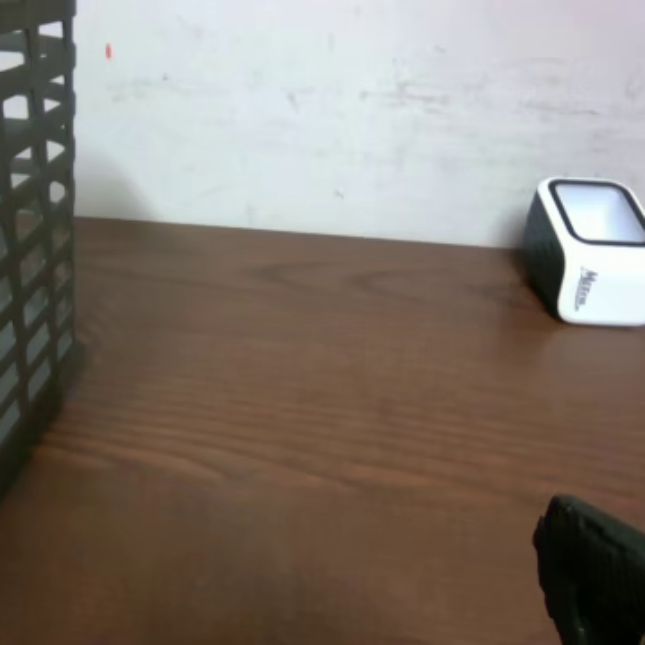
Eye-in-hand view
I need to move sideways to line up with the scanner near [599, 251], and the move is 26.6 cm to the right.
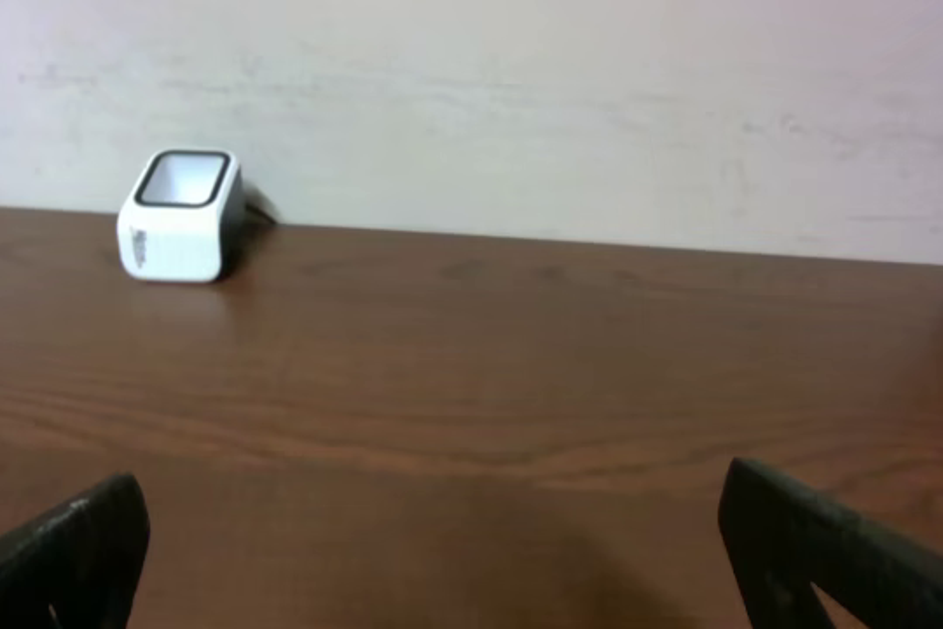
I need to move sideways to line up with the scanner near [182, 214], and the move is 20.3 cm to the left.
